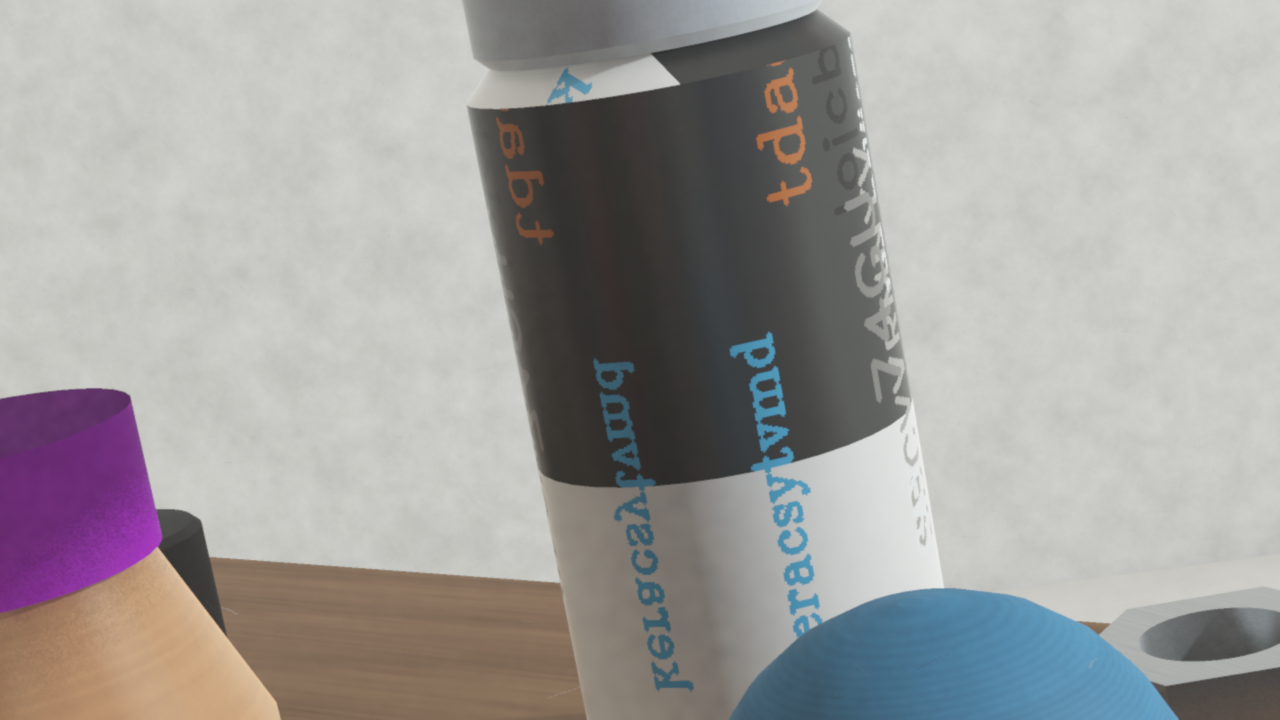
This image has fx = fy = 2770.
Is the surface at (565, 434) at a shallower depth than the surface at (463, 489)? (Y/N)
Y
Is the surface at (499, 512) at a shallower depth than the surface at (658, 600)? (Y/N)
N
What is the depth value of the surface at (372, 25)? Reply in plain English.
3.44 m.
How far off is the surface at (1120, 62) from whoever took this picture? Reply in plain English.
Estimated at 3.32 m.
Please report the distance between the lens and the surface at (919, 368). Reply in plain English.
Its depth is about 3.44 m.
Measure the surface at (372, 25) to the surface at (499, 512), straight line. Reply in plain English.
~0.64 m
